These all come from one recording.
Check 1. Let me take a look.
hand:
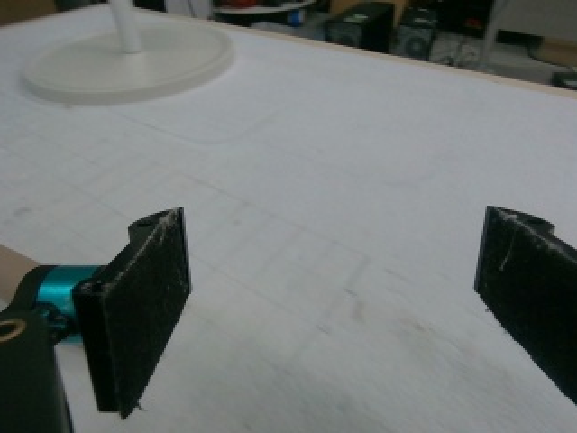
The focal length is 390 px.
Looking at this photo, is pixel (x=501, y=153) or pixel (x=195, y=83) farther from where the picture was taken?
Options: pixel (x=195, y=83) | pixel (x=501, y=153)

pixel (x=195, y=83)

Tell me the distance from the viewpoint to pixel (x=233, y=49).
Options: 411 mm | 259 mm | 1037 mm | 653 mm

411 mm

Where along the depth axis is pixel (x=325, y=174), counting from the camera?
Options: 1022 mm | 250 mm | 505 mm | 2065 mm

250 mm

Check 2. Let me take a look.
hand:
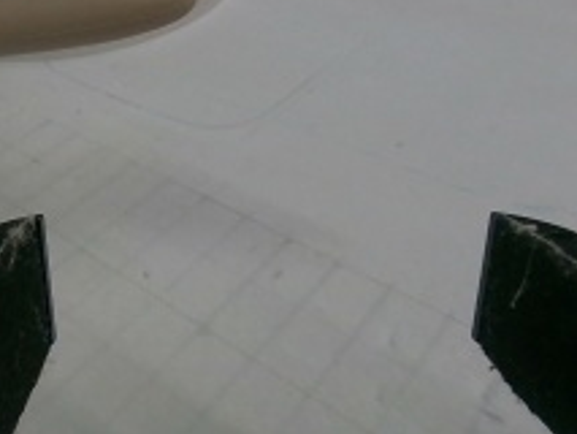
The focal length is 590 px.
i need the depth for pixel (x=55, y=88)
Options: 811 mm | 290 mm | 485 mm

290 mm

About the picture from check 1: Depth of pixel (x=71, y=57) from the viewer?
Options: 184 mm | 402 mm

402 mm

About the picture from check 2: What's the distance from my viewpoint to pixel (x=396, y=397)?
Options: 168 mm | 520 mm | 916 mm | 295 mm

168 mm

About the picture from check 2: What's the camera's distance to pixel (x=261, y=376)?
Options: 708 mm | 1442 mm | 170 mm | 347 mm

170 mm

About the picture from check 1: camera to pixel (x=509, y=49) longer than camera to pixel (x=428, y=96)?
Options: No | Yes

Yes

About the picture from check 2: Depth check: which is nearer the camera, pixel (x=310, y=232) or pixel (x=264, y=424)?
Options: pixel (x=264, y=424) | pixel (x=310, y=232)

pixel (x=264, y=424)

